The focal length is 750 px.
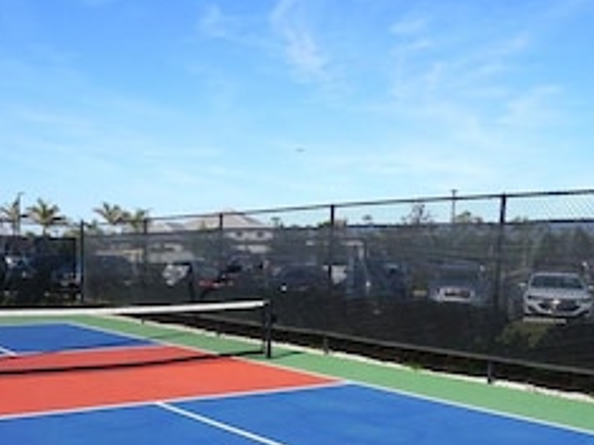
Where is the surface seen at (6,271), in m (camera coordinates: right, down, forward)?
(-8.79, 1.48, 21.47)

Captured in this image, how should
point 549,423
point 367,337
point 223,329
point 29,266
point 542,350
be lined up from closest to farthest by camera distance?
point 549,423, point 542,350, point 367,337, point 223,329, point 29,266

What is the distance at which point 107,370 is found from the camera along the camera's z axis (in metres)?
11.7

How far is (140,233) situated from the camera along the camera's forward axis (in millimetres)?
18830

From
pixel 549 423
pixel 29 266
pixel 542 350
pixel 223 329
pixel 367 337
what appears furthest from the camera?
pixel 29 266

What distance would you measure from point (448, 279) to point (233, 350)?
476 cm

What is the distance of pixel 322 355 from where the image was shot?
1467 cm

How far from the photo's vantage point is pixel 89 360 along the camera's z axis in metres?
12.7

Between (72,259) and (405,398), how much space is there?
14.9 m

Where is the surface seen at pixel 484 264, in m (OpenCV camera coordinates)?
(2.64, 0.67, 11.79)

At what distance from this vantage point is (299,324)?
14.8 meters

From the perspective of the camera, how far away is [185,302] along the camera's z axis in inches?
698

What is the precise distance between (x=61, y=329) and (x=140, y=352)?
165 inches

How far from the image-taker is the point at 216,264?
16.9 metres

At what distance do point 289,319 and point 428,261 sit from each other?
362cm

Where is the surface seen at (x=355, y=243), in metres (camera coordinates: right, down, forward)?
(0.94, 0.42, 13.64)

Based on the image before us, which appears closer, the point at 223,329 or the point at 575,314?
the point at 575,314

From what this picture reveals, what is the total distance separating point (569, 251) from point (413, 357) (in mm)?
3916

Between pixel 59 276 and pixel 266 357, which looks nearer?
pixel 266 357

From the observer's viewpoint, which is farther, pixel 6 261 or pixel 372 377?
pixel 6 261

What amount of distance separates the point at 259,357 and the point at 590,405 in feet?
18.3

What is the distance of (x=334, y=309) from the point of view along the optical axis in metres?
14.0

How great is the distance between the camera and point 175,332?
59.4ft
